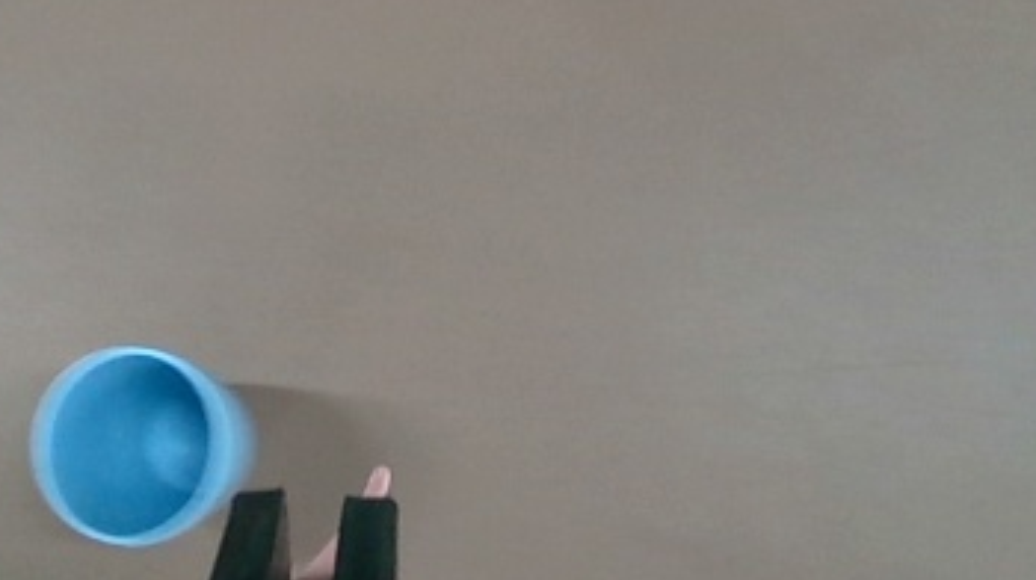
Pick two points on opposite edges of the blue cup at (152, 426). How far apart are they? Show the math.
True size ≈ 8.7 cm
Endpoints: (71, 528), (197, 371)
Apparent size = √((197 - 71)² + (528 - 371)²) = 201 px
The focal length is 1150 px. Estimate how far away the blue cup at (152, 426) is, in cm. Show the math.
Depth = focal length × true size / apparent size = 1150 × 8.7 / 201 = 49.8 cm
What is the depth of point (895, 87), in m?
0.568
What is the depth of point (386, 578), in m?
0.136
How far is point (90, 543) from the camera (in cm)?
55.3
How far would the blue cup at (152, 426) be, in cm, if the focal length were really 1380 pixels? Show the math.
Depth = focal length × true size / apparent size = 1380 × 8.7 / 201 = 59.7 cm
